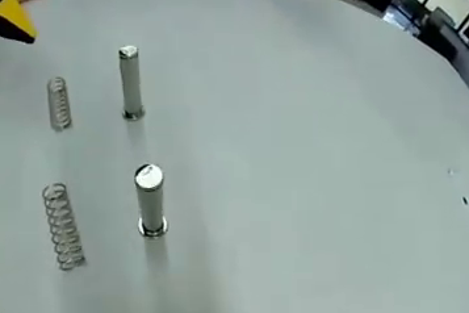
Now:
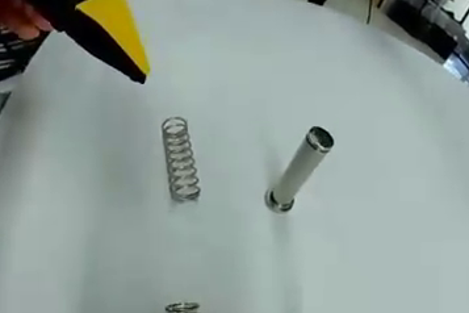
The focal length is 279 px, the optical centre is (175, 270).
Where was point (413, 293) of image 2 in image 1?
[280, 161]
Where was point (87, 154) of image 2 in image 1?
[0, 122]
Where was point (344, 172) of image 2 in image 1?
[196, 86]
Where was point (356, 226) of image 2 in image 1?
[206, 119]
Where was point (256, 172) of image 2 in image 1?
[116, 102]
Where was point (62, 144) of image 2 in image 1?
out of view
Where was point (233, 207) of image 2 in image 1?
[97, 126]
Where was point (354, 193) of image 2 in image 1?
[204, 98]
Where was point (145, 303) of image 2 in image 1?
[36, 200]
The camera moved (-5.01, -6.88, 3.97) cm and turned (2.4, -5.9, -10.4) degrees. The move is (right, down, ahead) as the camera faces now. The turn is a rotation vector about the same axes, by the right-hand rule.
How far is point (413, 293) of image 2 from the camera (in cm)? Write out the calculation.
Match in image 1: (280, 161)
Lens distortion: too large to triangulate
Depth by eye ≈ 13.2 cm
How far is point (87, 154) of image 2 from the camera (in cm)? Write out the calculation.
Match in image 1: (0, 122)
Lens distortion: too large to triangulate
Depth by eye ≈ 15.6 cm
